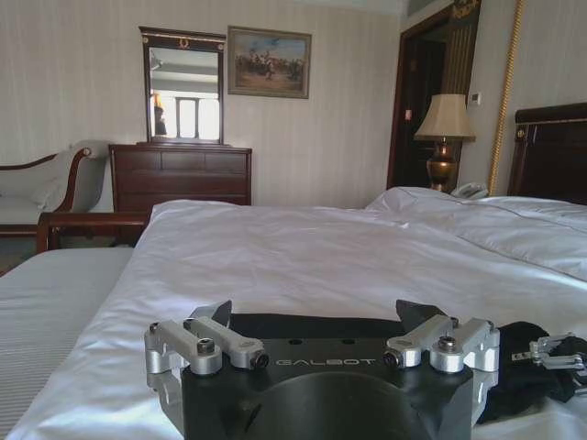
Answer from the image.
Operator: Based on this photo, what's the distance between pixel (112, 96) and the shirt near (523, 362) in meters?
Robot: It's about 3.59 meters.
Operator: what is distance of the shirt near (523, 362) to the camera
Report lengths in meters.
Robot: The camera is 0.48 meters from the shirt near (523, 362).
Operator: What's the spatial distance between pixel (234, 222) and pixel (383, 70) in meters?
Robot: approx 3.12 meters
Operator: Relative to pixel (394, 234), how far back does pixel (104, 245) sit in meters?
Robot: 1.88 meters, approximately.
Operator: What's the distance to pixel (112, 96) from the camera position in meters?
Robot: About 3.20 meters.
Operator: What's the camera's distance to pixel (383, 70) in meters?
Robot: The camera is 3.75 meters from pixel (383, 70).
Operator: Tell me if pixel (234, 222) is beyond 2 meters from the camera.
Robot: No
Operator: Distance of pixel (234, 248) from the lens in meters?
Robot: About 1.00 meters.
